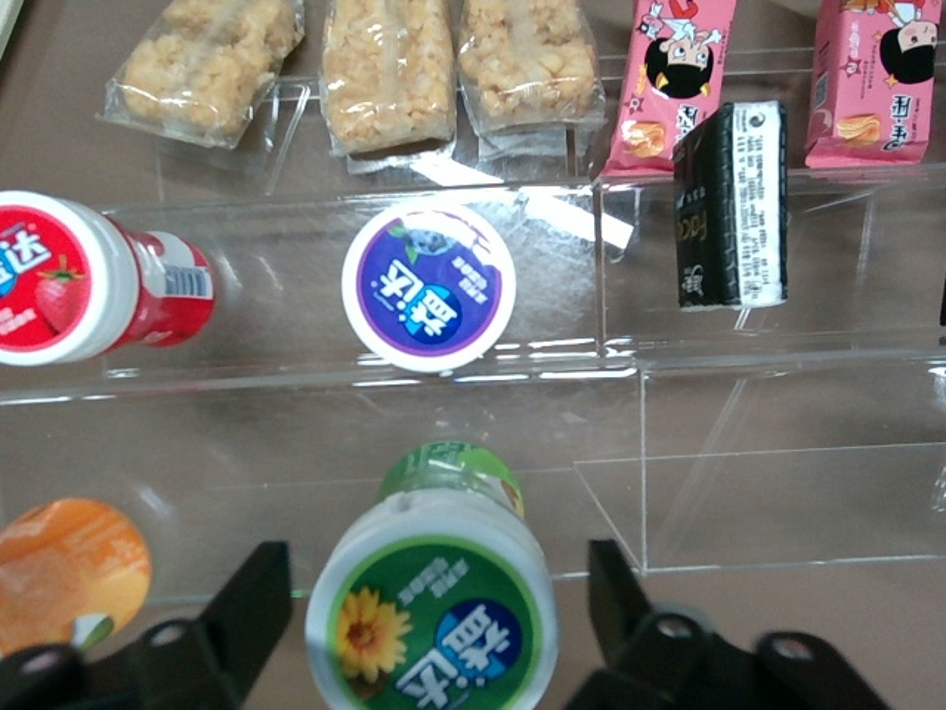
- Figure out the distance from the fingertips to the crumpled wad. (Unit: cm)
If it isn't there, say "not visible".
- not visible
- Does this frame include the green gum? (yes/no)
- Yes
